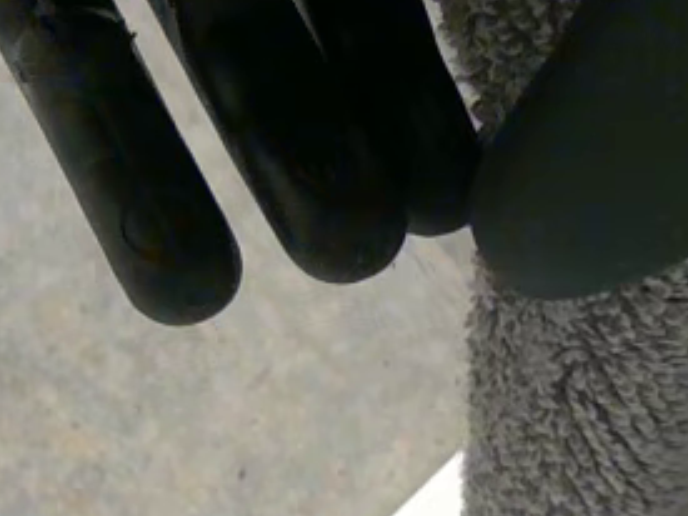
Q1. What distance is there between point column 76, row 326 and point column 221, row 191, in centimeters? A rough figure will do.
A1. 14 centimeters or so.

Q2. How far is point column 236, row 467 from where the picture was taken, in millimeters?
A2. 718 millimeters, roughly.

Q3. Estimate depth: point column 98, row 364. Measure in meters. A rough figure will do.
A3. Around 0.71 meters.

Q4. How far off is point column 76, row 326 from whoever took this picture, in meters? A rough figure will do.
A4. That's 0.70 meters.

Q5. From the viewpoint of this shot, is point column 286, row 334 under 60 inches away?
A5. Yes

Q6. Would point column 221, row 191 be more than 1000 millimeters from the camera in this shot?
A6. No

